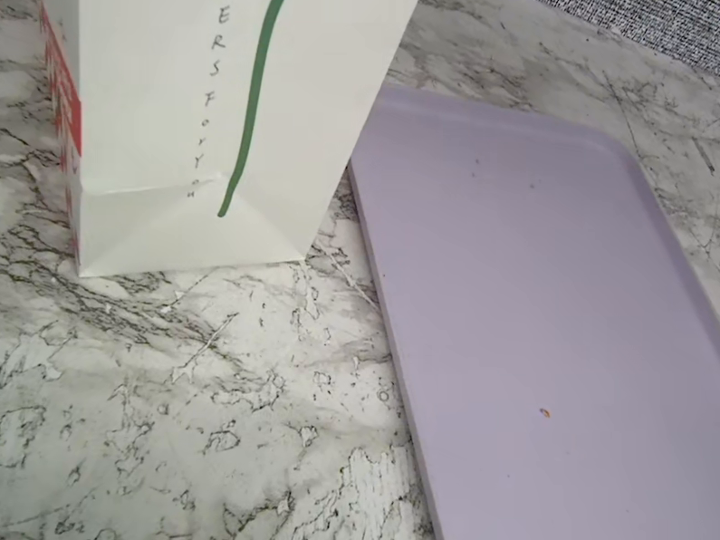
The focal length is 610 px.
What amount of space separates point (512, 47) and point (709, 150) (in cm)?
22.6

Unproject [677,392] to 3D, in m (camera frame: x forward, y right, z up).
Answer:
(0.383, 0.206, -0.076)

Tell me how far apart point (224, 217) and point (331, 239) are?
0.263 feet

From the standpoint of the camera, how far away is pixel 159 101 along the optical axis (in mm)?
218

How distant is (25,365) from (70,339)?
19 millimetres

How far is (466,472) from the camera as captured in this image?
29.4cm

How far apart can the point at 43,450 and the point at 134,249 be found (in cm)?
8.7

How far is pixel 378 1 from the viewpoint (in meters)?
0.218

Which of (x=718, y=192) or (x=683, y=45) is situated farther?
(x=683, y=45)

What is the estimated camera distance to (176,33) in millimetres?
201

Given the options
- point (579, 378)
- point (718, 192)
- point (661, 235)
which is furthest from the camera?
point (718, 192)

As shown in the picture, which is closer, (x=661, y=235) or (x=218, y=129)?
(x=218, y=129)

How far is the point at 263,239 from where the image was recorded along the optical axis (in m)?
0.300

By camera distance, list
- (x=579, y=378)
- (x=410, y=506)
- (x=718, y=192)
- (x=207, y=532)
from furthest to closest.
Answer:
(x=718, y=192) > (x=579, y=378) > (x=410, y=506) > (x=207, y=532)

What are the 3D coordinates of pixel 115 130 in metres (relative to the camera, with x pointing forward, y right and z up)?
(0.220, -0.085, 0.044)

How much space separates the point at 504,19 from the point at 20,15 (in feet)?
1.290

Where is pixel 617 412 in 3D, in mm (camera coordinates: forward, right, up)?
(353, 153, -81)

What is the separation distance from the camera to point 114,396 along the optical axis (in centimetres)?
25.3

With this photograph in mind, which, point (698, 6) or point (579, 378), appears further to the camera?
point (698, 6)

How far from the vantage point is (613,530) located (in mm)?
308

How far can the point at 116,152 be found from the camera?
228mm

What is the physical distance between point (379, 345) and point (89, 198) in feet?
0.499

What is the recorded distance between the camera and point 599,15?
2.143ft
